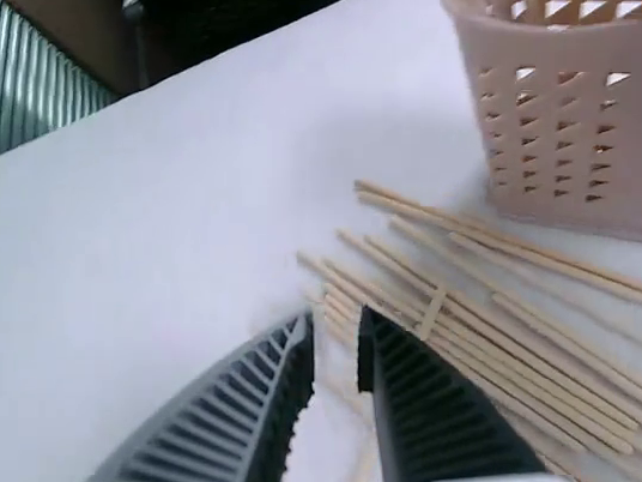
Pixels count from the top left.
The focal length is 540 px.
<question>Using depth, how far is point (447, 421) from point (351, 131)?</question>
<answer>30.5 cm</answer>
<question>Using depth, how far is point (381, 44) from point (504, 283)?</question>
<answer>21.2 cm</answer>
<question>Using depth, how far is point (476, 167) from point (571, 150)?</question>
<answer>9.6 cm</answer>
